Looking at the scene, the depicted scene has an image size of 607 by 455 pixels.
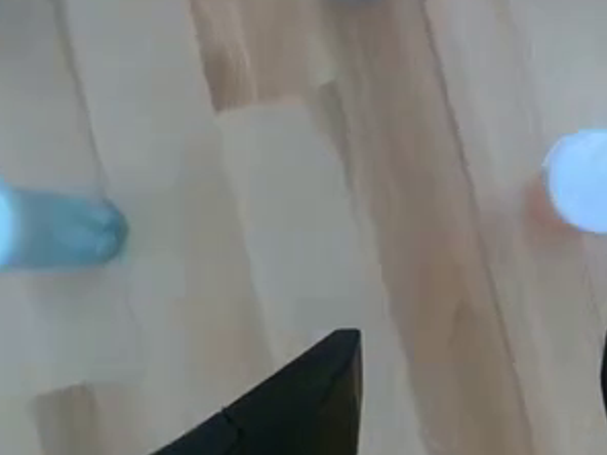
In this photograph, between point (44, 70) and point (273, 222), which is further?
point (44, 70)

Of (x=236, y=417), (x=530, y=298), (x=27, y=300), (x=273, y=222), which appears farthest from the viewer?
(x=27, y=300)

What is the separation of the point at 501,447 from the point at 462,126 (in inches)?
4.26

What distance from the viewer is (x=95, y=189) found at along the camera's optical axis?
24.7cm

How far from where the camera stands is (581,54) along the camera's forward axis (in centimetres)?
20.8

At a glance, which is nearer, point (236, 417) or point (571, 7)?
point (236, 417)

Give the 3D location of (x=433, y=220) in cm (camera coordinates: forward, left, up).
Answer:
(21.8, -4.4, 0.2)

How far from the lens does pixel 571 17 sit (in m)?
0.209

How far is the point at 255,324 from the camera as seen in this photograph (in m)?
0.232

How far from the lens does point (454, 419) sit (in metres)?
0.214

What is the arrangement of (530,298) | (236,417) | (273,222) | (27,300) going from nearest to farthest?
(236,417) → (530,298) → (273,222) → (27,300)

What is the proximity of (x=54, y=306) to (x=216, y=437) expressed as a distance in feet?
0.639

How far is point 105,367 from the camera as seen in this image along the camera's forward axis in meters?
0.244

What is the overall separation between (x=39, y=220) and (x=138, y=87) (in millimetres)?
68

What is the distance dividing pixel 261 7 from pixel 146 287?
104 mm

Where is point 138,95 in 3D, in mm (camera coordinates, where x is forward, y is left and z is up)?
(245, 55, 45)

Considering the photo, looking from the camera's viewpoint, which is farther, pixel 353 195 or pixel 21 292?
pixel 21 292

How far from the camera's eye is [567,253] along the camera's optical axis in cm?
20.7

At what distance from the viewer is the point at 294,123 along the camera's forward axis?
0.231 meters

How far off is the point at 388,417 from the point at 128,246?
10.7cm

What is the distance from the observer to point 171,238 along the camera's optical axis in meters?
0.240

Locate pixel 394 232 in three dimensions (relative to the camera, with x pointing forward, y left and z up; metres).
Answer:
(0.221, -0.031, -0.002)

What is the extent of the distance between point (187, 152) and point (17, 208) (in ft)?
0.213
